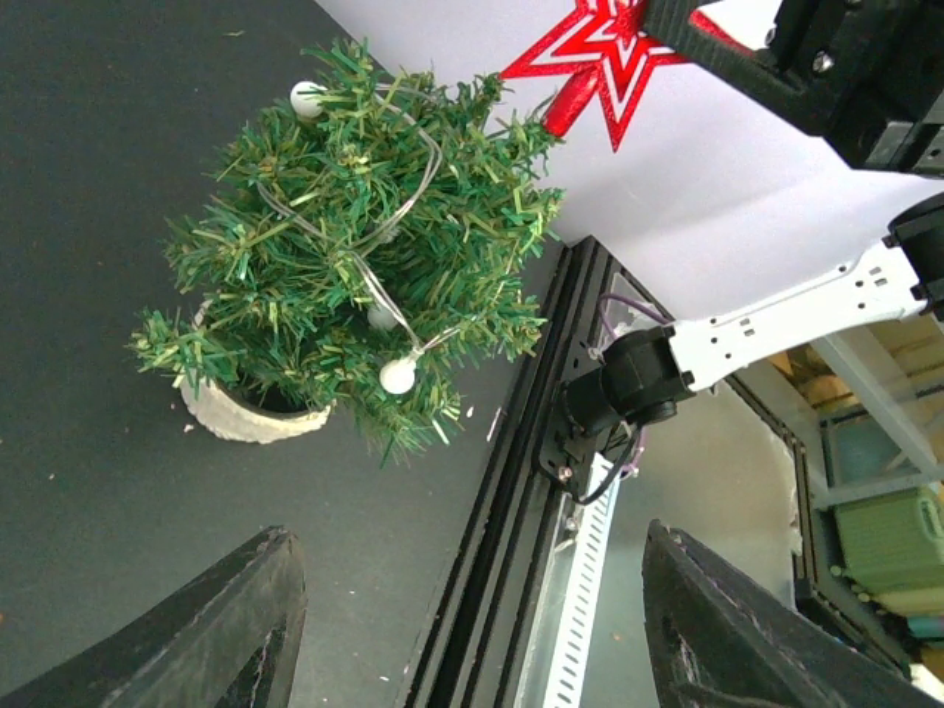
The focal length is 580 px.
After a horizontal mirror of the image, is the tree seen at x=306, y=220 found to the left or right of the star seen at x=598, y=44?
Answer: right
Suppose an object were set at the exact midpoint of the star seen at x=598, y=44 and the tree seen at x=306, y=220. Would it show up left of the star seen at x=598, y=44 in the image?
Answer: yes
